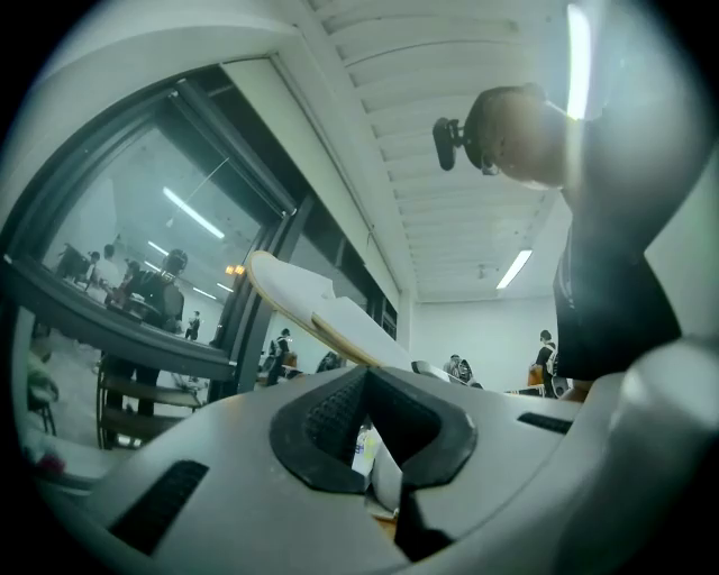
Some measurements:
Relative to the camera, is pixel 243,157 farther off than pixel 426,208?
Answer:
no
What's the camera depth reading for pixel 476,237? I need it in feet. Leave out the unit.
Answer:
6.8
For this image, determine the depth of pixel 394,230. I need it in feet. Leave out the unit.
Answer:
6.5
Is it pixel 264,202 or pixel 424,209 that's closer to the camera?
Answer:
pixel 264,202
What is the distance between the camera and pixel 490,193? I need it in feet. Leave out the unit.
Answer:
4.8
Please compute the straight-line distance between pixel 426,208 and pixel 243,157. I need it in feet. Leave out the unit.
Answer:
6.1
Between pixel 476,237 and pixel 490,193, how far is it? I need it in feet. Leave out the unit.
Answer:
2.4
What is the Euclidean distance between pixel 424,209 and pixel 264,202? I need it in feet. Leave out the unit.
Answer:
5.7
